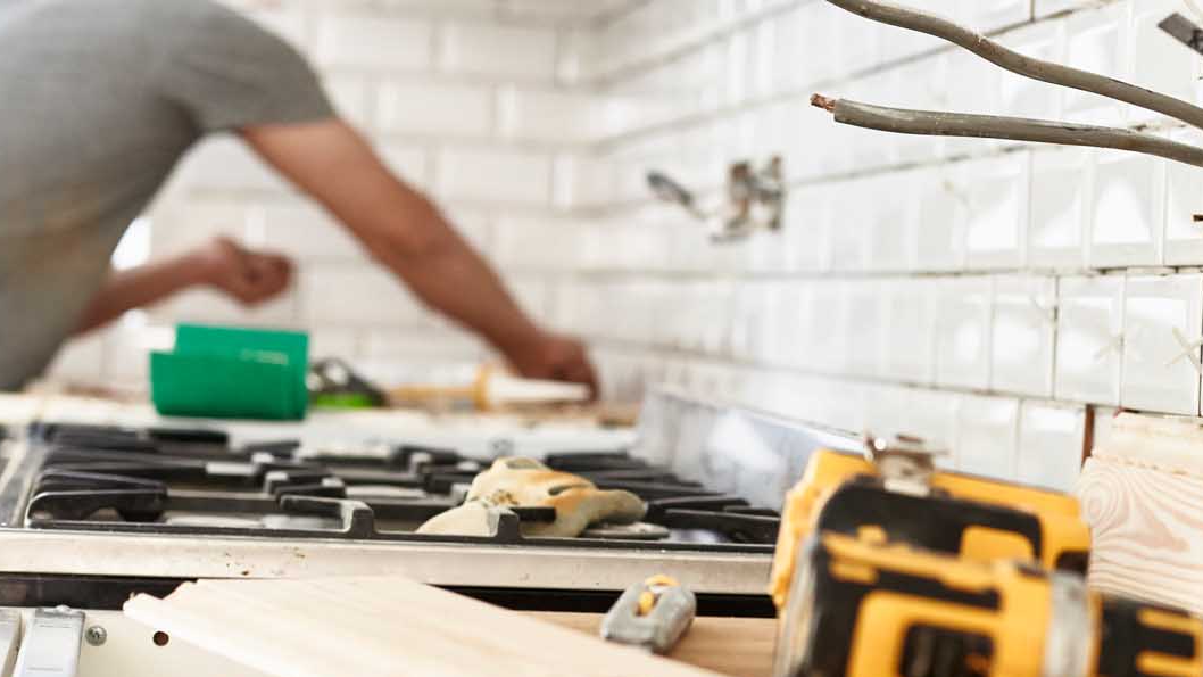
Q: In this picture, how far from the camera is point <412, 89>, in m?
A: 2.96 metres
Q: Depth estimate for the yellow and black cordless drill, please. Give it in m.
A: 0.90 metres
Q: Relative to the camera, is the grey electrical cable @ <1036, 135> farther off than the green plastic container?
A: no
